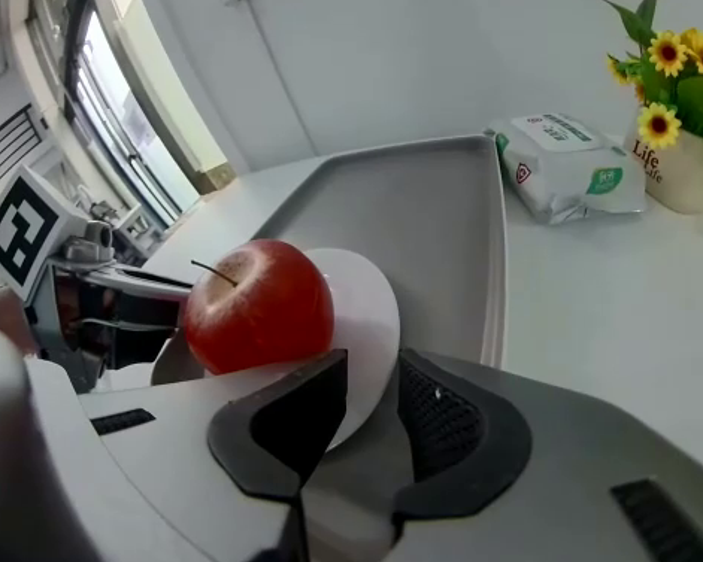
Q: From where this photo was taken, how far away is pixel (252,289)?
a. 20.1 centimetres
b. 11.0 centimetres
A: b
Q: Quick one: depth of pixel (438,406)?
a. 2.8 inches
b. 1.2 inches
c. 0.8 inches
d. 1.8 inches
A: a
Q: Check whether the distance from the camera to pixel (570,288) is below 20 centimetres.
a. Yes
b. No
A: a
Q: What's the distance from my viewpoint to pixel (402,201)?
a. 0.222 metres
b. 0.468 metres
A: a
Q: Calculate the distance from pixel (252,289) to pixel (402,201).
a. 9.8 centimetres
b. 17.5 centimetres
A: b
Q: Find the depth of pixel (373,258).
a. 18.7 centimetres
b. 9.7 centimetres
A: a
